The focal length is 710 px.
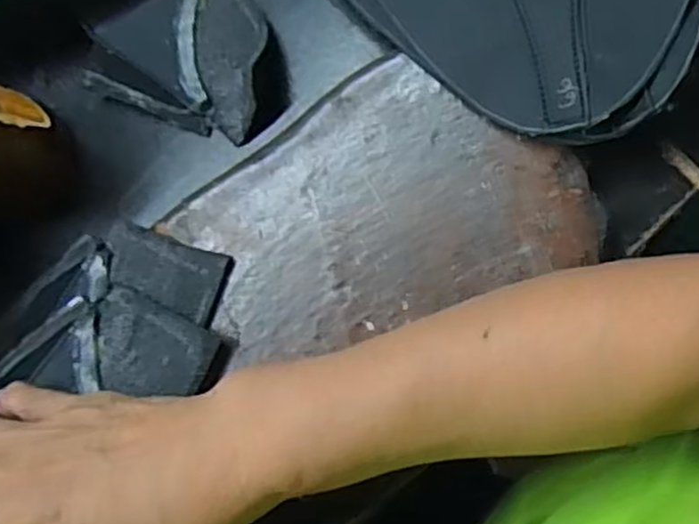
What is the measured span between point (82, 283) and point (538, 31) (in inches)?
9.91

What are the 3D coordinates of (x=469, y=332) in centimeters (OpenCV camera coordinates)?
(4.8, 2.8, 27.1)

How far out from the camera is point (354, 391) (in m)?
0.274

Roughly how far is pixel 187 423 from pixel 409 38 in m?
0.205

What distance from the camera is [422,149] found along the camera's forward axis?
0.362 m

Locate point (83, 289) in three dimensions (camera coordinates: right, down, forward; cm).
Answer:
(-12.2, 1.7, 39.3)

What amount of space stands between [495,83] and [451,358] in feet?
0.478

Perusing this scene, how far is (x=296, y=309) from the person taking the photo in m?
0.371

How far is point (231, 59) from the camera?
1.345 ft

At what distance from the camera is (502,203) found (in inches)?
13.67

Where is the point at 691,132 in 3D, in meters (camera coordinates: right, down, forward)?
(0.175, -0.067, 0.342)

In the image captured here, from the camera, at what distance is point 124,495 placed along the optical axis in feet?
0.952

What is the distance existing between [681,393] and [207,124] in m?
0.281

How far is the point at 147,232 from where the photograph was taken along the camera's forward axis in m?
0.391

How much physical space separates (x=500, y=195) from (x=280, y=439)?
158mm

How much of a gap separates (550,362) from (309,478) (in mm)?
101

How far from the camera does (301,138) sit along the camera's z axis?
1.245 ft

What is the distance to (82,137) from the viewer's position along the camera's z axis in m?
0.431
